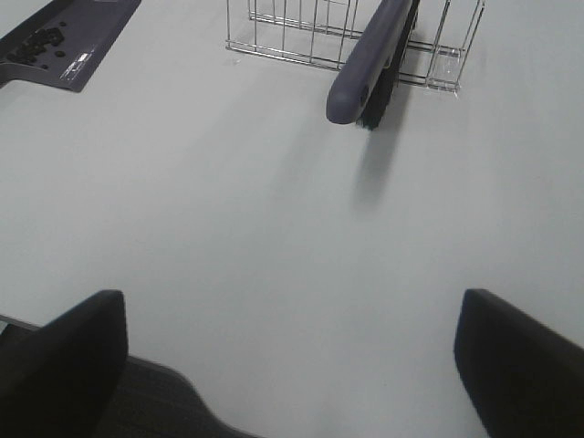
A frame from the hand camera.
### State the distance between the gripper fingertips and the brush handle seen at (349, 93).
0.265 m

